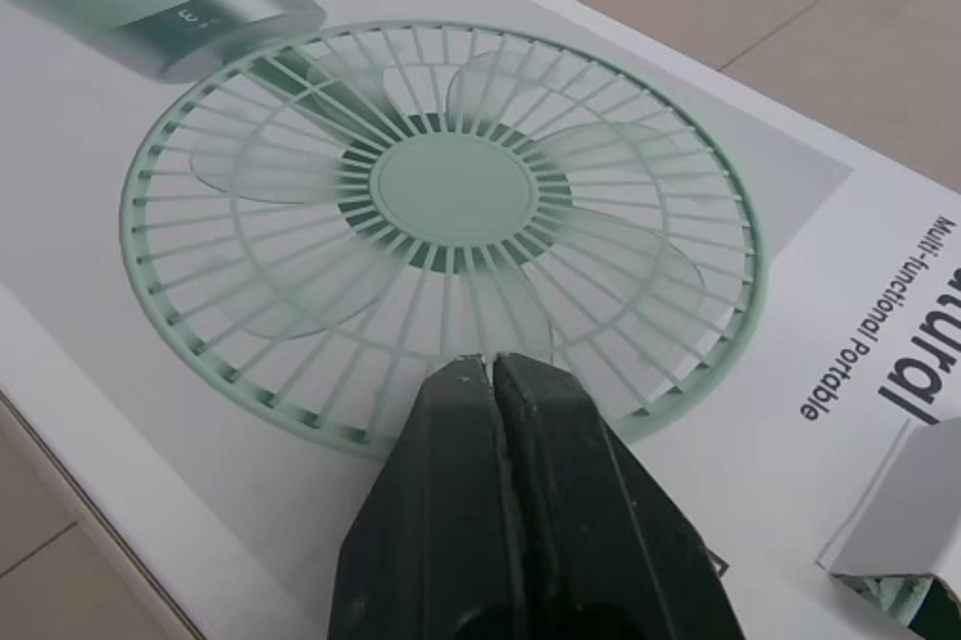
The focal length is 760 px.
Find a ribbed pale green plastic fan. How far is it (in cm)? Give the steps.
Position in the image: (376, 202)
Endpoints: (125, 253), (751, 218)
Apparent span = √((751 - 125)² + (253 - 218)²) = 627 px
Actual span ≈ 10.7 cm
Depth = focal length × actual span / apparent span = 760 × 10.7 / 627 = 13.0 cm
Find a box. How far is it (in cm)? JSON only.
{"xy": [204, 265], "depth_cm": 11.8}
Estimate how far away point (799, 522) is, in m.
0.101
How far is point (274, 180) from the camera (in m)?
0.131
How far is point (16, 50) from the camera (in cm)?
14.7
